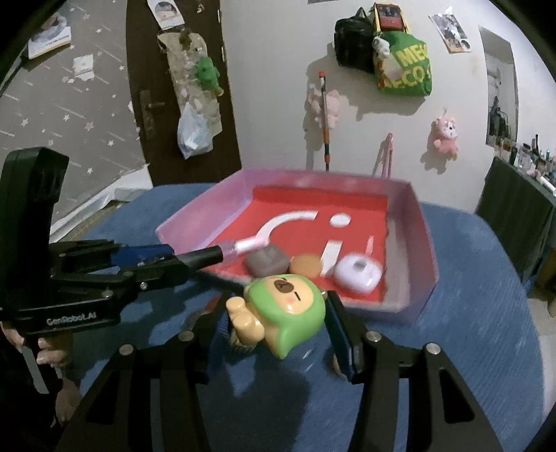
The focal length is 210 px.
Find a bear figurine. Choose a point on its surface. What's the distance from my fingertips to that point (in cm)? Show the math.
Where the fingertips would meet: pixel (280, 300), depth ≈ 12.9 cm
Bear figurine: pixel (285, 313), depth ≈ 8.8 cm
Forward = object depth - fingertip depth = 8.8 - 12.9 = -4.1 cm
Right of the fingertips ≈ 0.2 cm
Down from the fingertips ≈ -0.6 cm
Straight-line distance = sqrt(forward^2 + right^2 + down^2) = sqrt((-4.1)^2 + 0.2^2 + (-0.6)^2) = 4.1 cm
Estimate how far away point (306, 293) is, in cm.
9.6
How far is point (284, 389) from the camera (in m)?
0.146
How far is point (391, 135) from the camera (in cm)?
100.7
